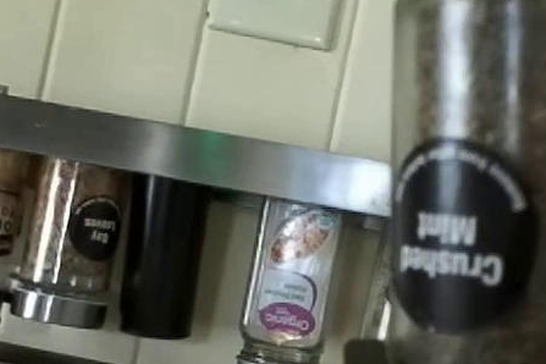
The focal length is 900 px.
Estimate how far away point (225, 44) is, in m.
0.506
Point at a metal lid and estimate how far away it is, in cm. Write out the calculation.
Position in the image: (66, 310)
Edge pixels: (11, 302), (105, 316)
Size in pixels = √((105 − 11)² + (316 − 302)²) = 95 px
Physical size ≈ 4.4 cm
Depth = focal length × physical size / size in pixels = 900 × 4.4 / 95 = 41.7 cm
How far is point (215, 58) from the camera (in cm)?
50.7
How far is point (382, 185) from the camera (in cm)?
40.7
